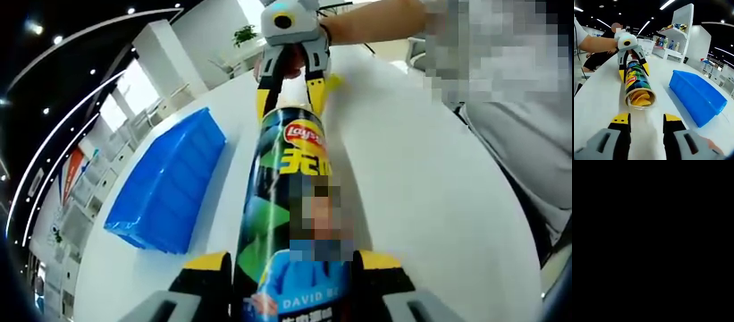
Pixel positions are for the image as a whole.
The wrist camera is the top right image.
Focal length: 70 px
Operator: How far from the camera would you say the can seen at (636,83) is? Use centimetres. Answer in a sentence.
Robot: The can seen at (636,83) lies at roughly 14.2 cm from the camera.
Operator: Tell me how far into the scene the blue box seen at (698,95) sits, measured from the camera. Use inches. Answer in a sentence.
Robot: Seen from the camera, the blue box seen at (698,95) lies at a depth of 6.2 in.
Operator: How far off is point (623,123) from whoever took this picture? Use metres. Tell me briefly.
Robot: The z-distance from the camera to point (623,123) is 0.069 m.
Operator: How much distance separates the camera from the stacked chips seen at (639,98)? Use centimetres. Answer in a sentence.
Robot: From the viewpoint of this photo, the stacked chips seen at (639,98) is 13.5 cm away.
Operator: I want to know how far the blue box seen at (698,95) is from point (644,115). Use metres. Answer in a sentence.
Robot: Taking depth into account, the blue box seen at (698,95) and point (644,115) are 0.146 m apart.
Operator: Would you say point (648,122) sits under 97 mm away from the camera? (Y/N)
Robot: N
